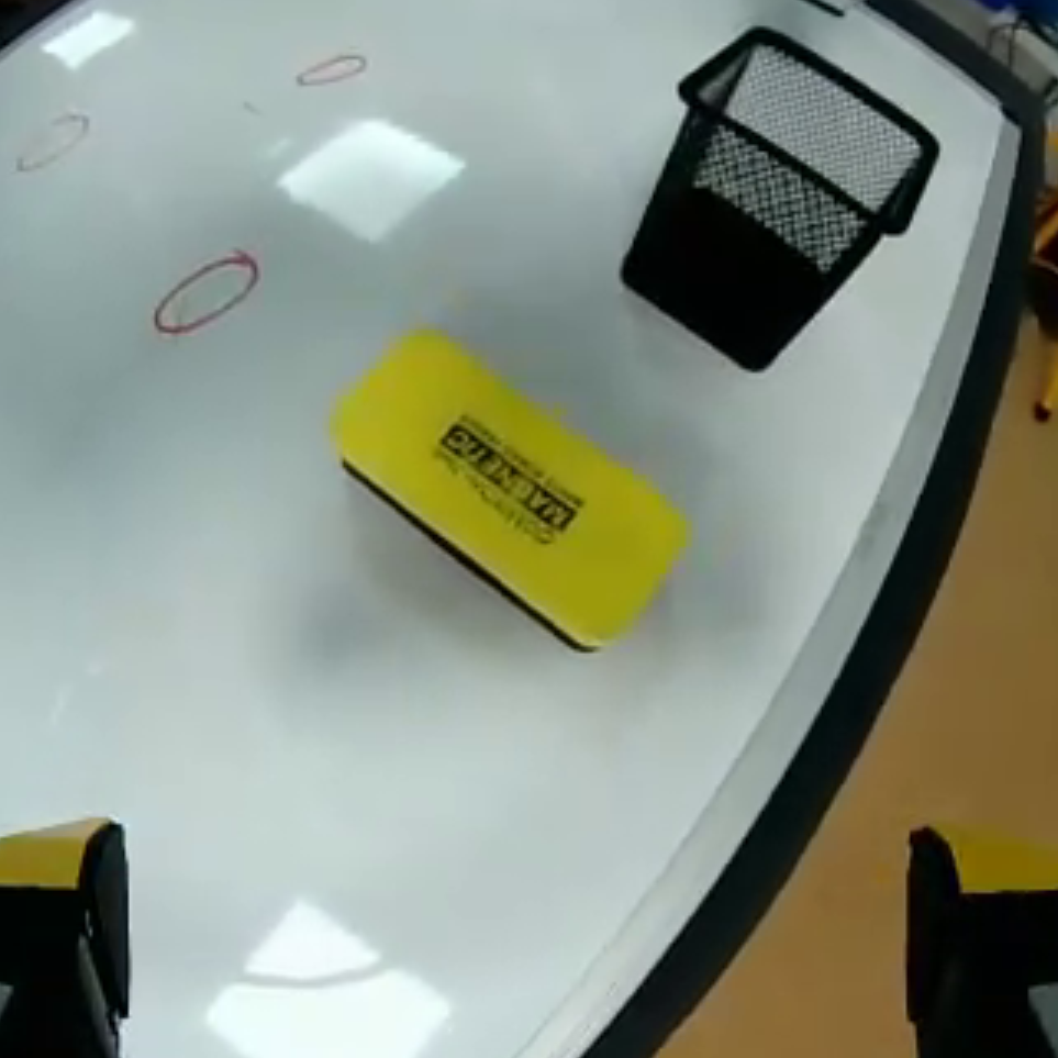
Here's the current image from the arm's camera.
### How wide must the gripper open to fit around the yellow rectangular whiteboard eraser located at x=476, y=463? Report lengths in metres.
Best guess: 0.051 m.

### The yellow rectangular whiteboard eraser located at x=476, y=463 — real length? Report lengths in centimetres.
Maybe 10.9 cm.

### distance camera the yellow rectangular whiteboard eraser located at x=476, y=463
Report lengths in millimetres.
Somewhere near 205 mm.

